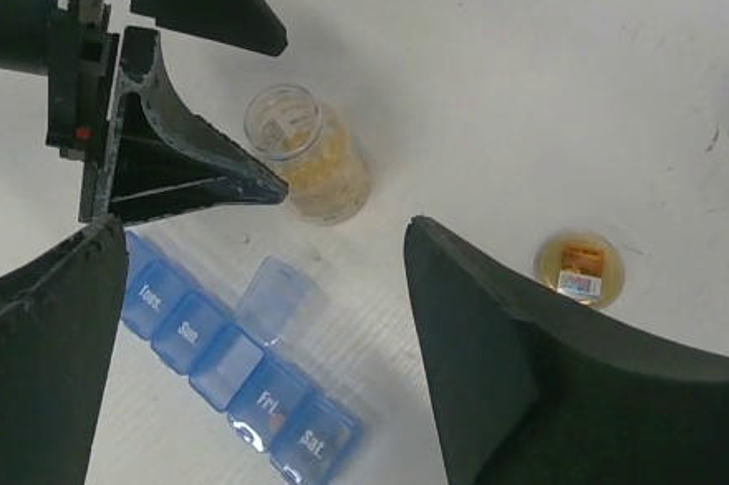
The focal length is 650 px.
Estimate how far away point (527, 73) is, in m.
0.35
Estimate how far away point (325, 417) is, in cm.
30.3
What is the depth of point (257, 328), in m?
0.33
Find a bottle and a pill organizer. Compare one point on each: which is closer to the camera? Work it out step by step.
Bottle: at (297, 133), depth ≈ 28.3 cm
Pill organizer: at (216, 346), depth ≈ 33.3 cm
Comparison: 28.3 < 33.3
Answer: bottle
